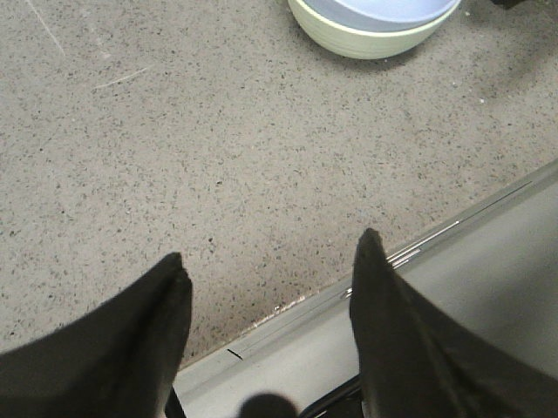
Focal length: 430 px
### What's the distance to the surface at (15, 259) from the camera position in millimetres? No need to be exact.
274

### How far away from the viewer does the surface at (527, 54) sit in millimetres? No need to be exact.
352

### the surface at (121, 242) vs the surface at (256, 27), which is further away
surface at (256, 27)

